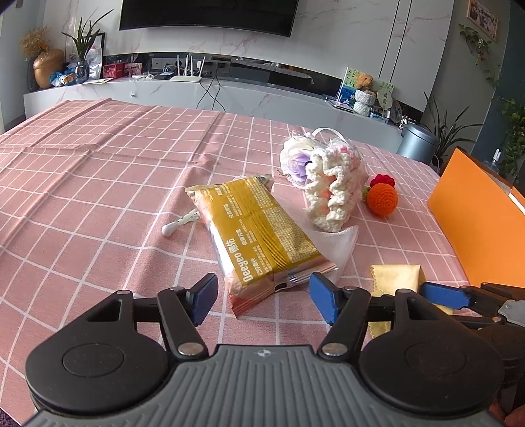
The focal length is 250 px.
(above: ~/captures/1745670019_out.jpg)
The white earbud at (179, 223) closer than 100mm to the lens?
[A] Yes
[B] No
[B]
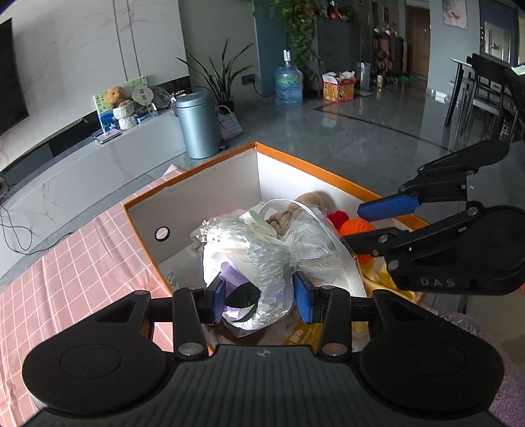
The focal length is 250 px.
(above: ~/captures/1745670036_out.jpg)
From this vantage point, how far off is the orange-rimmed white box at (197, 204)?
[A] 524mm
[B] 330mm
[B]
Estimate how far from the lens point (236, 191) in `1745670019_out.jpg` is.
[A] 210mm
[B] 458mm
[A]
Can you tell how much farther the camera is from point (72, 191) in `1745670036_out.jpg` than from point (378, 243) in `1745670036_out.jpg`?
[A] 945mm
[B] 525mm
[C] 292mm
[A]
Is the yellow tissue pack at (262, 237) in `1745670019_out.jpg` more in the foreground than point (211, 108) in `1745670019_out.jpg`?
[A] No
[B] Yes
[B]
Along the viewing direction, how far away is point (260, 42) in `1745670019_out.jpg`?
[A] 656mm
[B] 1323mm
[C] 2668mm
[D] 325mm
[B]
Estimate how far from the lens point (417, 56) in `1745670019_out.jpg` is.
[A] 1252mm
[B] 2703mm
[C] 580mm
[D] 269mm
[A]
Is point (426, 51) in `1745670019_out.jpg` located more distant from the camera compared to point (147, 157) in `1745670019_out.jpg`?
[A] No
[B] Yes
[B]
